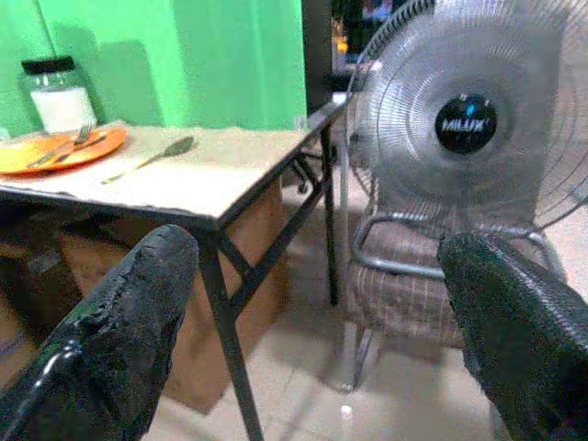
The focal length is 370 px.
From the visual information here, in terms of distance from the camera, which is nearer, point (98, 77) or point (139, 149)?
point (139, 149)

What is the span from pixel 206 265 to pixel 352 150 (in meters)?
0.432

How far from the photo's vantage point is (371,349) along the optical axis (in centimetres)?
101.6

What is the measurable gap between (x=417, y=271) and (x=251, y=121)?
411 millimetres

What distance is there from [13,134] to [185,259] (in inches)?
35.50

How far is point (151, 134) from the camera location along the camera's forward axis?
73.1cm

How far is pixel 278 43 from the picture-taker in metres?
0.594

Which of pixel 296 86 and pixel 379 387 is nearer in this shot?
pixel 296 86

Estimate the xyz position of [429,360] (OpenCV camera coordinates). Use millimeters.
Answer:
(354, 376, 972)

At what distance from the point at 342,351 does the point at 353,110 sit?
25.41 inches

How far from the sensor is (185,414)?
35.72 inches

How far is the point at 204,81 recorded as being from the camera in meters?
0.687

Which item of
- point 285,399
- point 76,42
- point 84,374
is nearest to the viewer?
point 84,374

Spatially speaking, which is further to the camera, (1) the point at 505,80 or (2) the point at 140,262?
(1) the point at 505,80

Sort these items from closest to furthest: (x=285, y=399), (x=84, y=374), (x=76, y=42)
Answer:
(x=84, y=374) < (x=76, y=42) < (x=285, y=399)

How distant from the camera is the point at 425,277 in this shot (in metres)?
0.682

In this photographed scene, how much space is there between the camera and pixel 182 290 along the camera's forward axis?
3.50 inches

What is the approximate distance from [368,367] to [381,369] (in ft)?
0.108

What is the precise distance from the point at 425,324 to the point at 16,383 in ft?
2.359

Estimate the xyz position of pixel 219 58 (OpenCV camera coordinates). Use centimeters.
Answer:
(-13.2, -27.8, 65.2)

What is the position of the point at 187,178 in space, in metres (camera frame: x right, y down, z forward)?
(-0.150, -0.054, 0.524)

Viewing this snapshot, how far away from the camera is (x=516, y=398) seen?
71 mm

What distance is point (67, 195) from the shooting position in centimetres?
51.1
